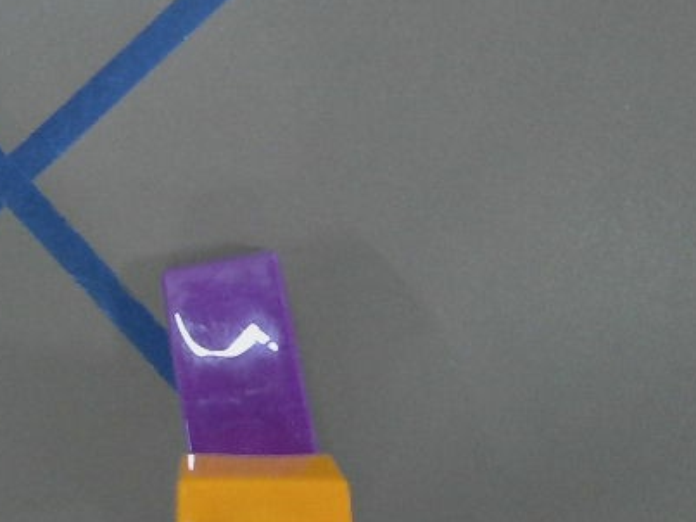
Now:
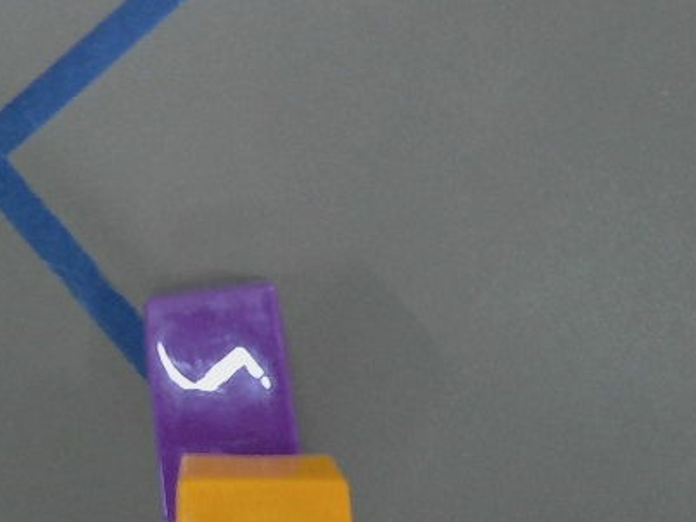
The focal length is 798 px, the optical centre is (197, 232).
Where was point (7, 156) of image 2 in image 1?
[34, 181]
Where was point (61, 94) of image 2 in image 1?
[80, 123]
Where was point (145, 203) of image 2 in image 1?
[160, 219]
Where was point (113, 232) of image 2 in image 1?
[131, 247]
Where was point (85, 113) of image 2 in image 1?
[103, 140]
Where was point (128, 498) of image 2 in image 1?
[152, 485]
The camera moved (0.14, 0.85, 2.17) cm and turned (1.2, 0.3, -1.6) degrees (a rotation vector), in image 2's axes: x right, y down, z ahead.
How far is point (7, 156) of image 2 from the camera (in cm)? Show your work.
Same point in image 1: (34, 181)
Lens distortion: small
Without the rotation = (34, 181) rotated by (-1.2, -0.3, 1.6) degrees = (31, 193)
Parallax in y = 193 - 156 = 37 px
Pixels from centre = 193 - 232 = -39 px
Depth = (focal length * move down - pixels from centre * move ahead) / parallax = (798 * 0.85 - (-39) * 2.17) / 37 = (678.3 - (-84.63)) / 37 = 762.93 / 37 = 20.6 cm
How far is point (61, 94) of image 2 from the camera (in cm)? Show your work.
Same point in image 1: (80, 123)
Lens distortion: small
Without the rotation = (80, 123) rotated by (-1.2, -0.3, 1.6) degrees = (79, 137)
Parallax in y = 137 - 94 = 43 px
Pixels from centre = 137 - 232 = -95 px
Depth = (focal length * move down - pixels from centre * move ahead) / parallax = (798 * 0.85 - (-95) * 2.17) / 43 = (678.3 - (-206.15)) / 43 = 884.45 / 43 = 20.6 cm
